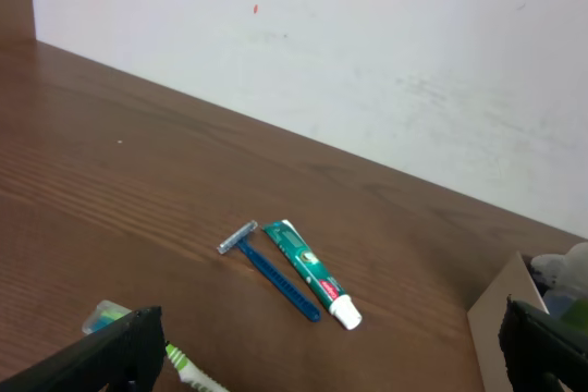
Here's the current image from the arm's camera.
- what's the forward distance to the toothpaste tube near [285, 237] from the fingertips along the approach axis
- 235 millimetres.
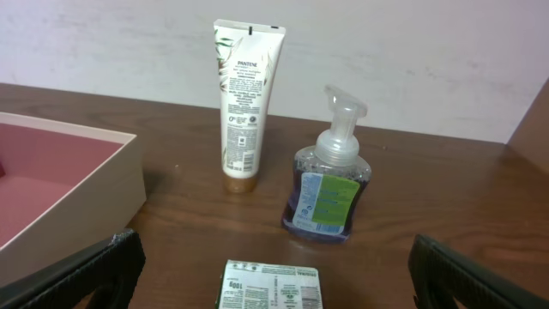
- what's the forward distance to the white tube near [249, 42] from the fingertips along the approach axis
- 247 millimetres.
